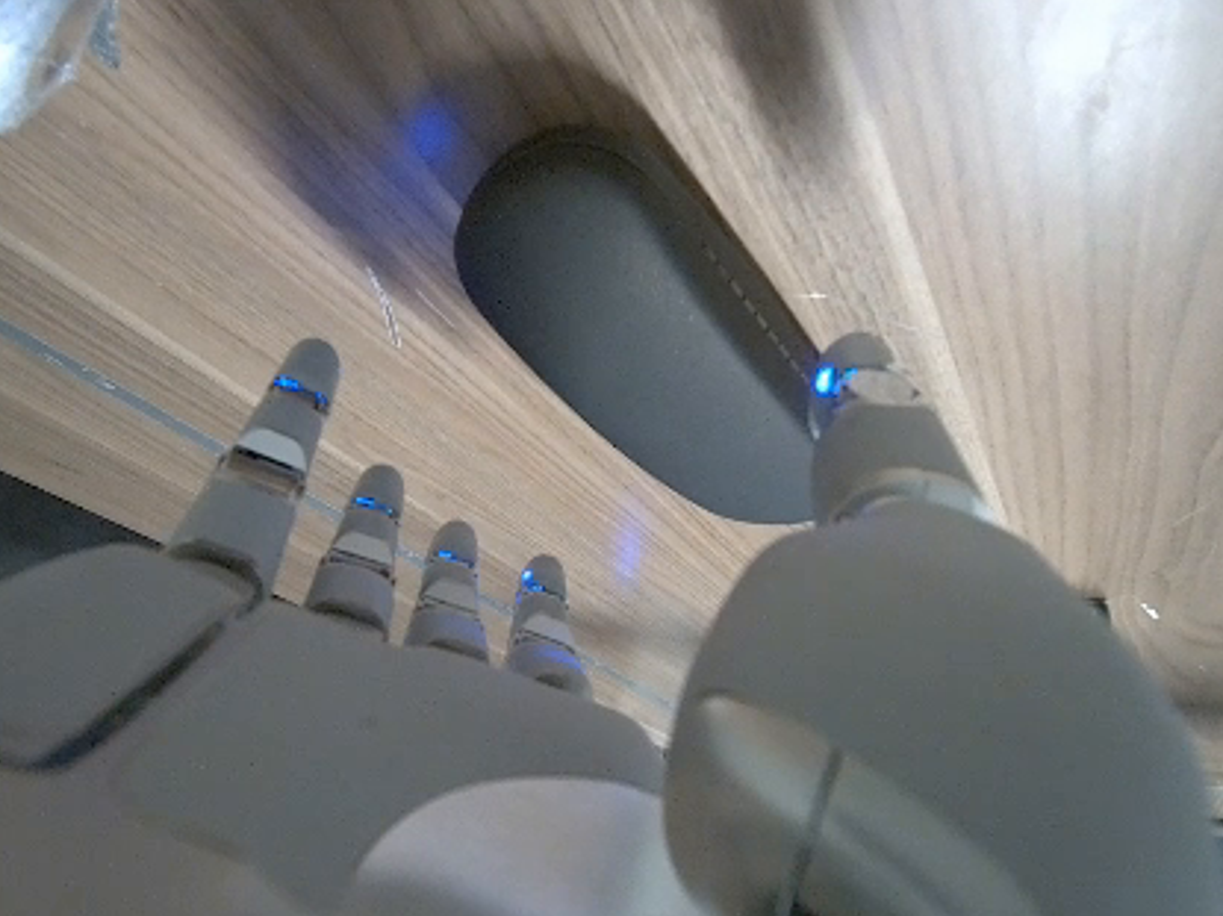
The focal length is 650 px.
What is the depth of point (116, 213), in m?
0.223
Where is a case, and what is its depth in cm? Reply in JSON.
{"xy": [638, 319], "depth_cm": 18.2}
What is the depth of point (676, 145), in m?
0.159
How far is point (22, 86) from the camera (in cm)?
13.5
